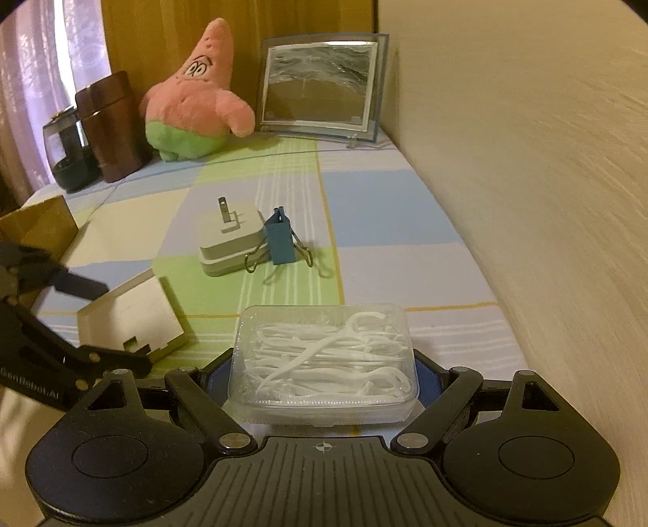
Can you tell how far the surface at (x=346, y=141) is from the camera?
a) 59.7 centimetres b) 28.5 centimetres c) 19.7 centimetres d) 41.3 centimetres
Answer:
d)
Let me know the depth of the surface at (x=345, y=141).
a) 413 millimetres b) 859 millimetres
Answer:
a)
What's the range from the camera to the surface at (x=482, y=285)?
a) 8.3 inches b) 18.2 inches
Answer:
a)
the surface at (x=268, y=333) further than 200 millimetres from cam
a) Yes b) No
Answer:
b)
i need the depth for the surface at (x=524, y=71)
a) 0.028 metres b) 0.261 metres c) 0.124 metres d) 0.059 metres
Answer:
c)
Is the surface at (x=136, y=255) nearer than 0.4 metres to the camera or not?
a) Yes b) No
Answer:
a)
